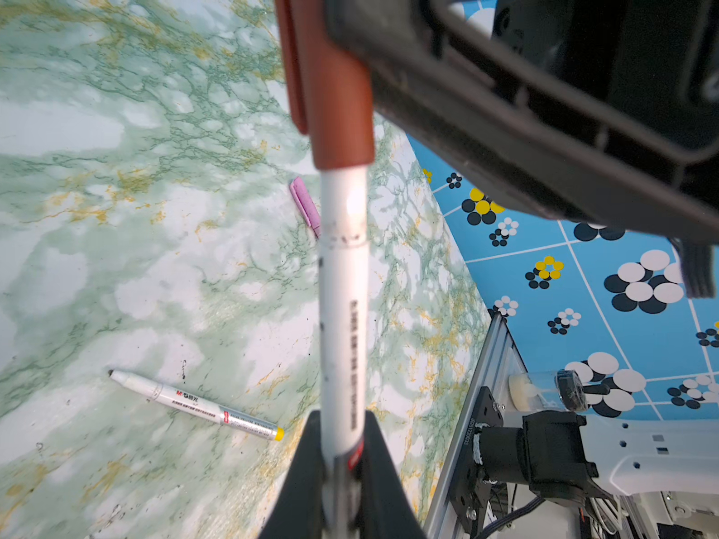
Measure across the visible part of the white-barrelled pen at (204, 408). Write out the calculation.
Physical size ≈ 12.8 cm
Opposite edges: (109, 375), (282, 436)
Size in pixels = sqrt((282 - 109)^2 + (436 - 375)^2) = 183 px
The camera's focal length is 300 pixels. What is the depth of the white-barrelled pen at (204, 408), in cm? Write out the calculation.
Depth = focal length * physical size / size in pixels = 300 * 12.8 / 183 = 21.0 cm
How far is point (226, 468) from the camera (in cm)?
21.3
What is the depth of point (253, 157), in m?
0.316
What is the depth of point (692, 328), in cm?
51.6
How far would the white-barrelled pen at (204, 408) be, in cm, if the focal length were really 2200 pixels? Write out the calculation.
Depth = focal length * physical size / size in pixels = 2200 * 12.8 / 183 = 153.9 cm
